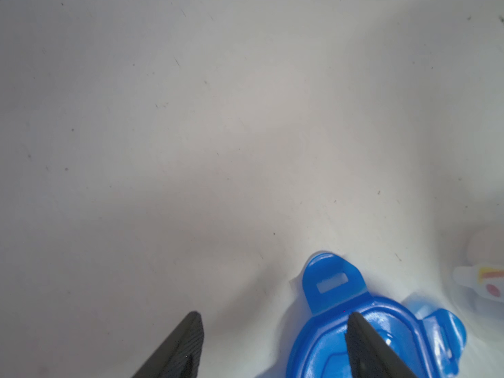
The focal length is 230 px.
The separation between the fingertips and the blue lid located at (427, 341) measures 10.8 centimetres.
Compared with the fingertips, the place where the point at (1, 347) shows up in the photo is lower.
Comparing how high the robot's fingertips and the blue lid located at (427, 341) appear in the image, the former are higher.
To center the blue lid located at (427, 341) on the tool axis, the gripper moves 9.5 centimetres right and 4.7 centimetres down.
